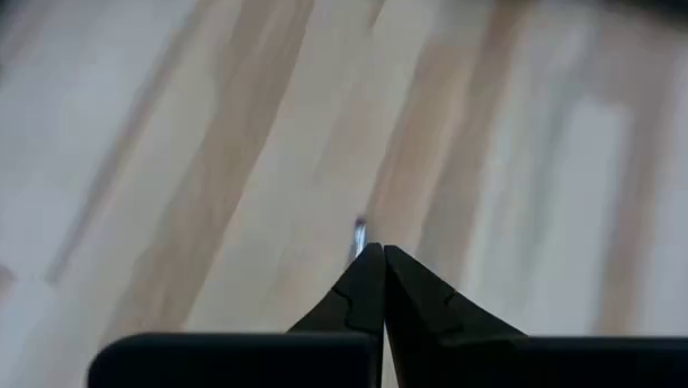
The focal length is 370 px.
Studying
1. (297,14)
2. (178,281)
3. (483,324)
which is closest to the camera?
(483,324)

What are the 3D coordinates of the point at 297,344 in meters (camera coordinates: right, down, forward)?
(-0.004, 0.015, 0.036)

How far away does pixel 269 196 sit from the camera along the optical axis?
262 millimetres

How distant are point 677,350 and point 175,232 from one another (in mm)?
264

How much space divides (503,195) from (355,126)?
12.1 cm

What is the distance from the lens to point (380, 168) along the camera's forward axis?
0.27 m

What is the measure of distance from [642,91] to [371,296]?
0.34 m

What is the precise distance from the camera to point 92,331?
0.24 meters

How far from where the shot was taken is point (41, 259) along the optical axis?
9.66 inches

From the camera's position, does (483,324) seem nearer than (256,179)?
Yes

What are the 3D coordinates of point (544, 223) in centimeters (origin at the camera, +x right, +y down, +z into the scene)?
(14.6, 2.2, 26.4)

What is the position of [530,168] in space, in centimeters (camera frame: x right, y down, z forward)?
(14.1, -1.9, 27.4)

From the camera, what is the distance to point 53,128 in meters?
0.27

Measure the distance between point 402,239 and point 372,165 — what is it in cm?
5.8

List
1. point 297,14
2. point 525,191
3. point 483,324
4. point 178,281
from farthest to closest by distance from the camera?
point 297,14 → point 525,191 → point 178,281 → point 483,324

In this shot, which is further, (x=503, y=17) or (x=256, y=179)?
(x=503, y=17)

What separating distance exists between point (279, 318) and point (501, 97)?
0.23 meters

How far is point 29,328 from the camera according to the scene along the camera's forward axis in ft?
0.77

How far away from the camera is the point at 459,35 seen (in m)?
0.30

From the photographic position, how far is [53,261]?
24.5 centimetres

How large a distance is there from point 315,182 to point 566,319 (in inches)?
7.84

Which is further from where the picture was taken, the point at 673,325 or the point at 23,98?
the point at 23,98

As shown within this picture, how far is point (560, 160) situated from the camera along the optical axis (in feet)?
0.91
